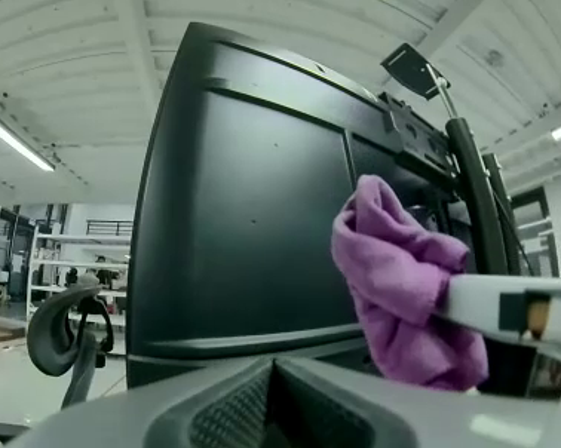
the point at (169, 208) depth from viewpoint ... 22.5 cm.
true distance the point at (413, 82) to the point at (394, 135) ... 57.3 cm.
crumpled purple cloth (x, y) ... (394, 278)
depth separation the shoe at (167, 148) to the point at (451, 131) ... Not found.
